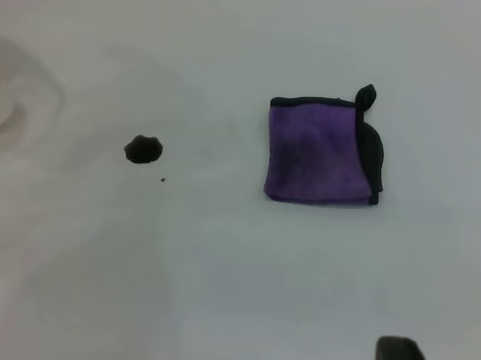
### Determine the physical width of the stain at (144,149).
4.0cm.

